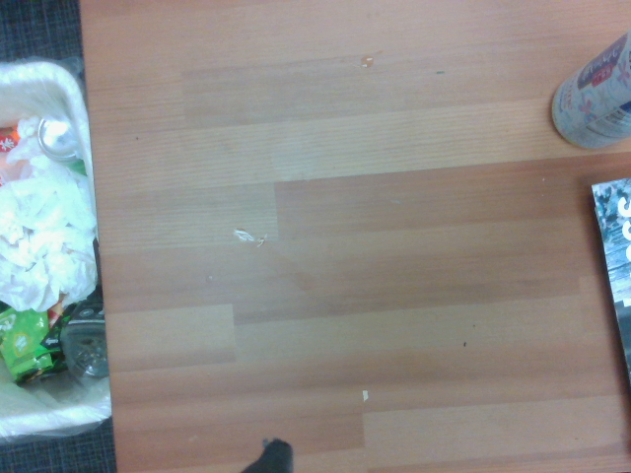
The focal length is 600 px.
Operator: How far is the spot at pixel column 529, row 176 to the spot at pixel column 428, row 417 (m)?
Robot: 0.187 m
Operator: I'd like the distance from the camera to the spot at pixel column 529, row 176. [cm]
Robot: 43.2 cm
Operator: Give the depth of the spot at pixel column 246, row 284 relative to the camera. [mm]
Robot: 433 mm
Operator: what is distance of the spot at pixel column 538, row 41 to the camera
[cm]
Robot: 43.4 cm
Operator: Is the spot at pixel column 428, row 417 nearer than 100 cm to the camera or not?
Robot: yes
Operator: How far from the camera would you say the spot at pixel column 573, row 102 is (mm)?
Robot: 398 mm
